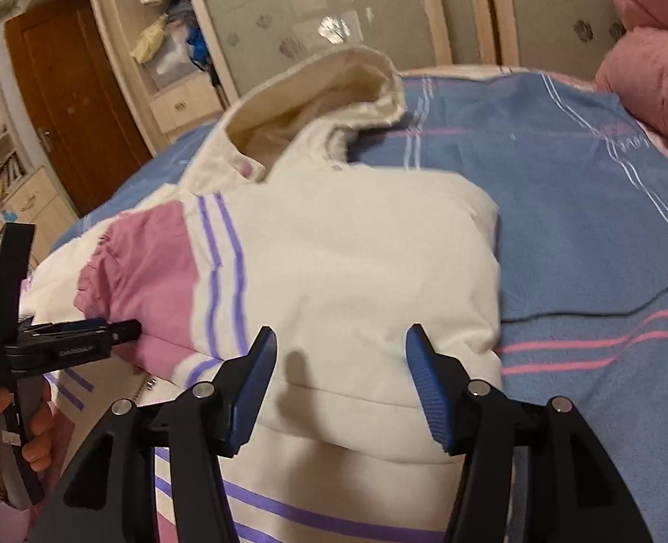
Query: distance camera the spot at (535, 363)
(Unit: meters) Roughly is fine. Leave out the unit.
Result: 0.14
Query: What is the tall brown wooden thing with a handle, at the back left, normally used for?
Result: Entering or leaving a room
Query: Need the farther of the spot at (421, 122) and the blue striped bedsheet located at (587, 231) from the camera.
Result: spot at (421, 122)
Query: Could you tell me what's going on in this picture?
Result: A cream hooded jacket with pink and purple details lies folded on a blue striped bed cover, with black gripper jaws in front of it and another black gripper tool held at the left.
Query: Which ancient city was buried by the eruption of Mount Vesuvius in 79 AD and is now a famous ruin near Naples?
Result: Pompeii was buried by that eruption.
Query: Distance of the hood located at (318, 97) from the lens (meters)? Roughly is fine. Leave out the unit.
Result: 0.39
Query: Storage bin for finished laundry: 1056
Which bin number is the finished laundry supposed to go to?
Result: The finished laundry should go to bin 1056.
